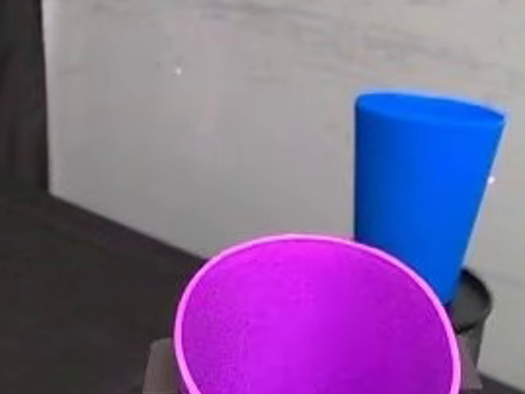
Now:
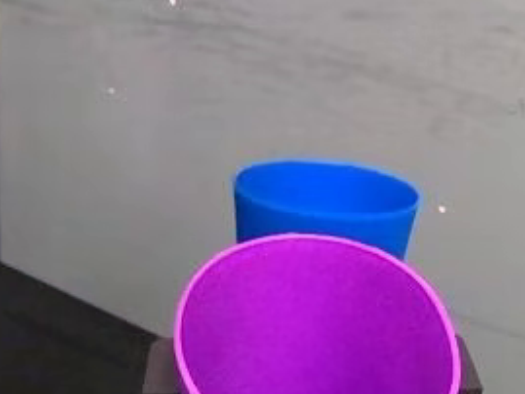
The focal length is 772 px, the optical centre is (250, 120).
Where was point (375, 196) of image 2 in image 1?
[466, 121]
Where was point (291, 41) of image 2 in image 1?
[353, 25]
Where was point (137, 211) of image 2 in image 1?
[199, 183]
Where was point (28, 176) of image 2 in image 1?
[94, 151]
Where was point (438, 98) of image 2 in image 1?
[490, 77]
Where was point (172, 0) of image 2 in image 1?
out of view
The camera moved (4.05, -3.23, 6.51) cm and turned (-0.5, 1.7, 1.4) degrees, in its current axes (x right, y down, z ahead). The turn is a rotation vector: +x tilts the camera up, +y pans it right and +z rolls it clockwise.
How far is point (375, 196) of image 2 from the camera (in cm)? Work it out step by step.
In image 1: (466, 121)
Lens distortion: small
With the camera's turn undone = (466, 121) rotated by (0.5, -1.7, -1.4) degrees = (441, 109)
Disparity in y = 109 − 196 = -87 px
Pixels from centre = 109 − 120 = -11 px
Depth = (focal length × move down − pixels from centre × move ahead) ÷ disparity = (772 × (-3.23) − (-11) × 6.51) ÷ (-87) = (-2493.56 − (-71.61)) ÷ (-87) = -2421.95 ÷ (-87) = 27.8 cm
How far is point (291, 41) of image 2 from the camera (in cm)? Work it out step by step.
In image 1: (353, 25)
Lens distortion: small
With the camera's turn undone = (353, 25) rotated by (0.5, -1.7, -1.4) degrees = (327, 16)
Disparity in x = 327 − 291 = 36 px
Pixels from centre = 327 − 250 = 77 px
Depth = (focal length × move right − pixels from centre × move ahead) ÷ disparity = (772 × 4.05 − 77 × 6.51) ÷ 36 = (3126.6 − 501.27) ÷ 36 = 2625.33 ÷ 36 = 72.9 cm
